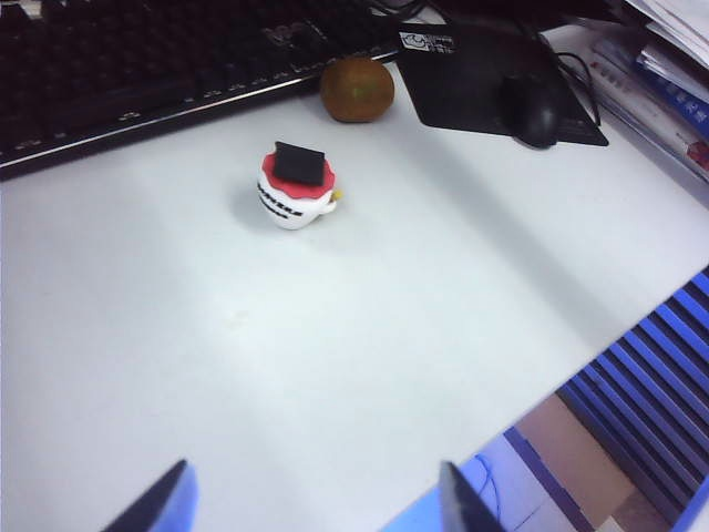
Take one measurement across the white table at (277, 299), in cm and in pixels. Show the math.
Real size ≈ 51.3 cm
Opposite edges: (8, 303), (671, 294)
Apparent size = √((671 − 8)² + (303 − 294)²) = 663 px
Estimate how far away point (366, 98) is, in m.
0.46
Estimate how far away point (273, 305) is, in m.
0.33
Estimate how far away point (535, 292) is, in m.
0.41
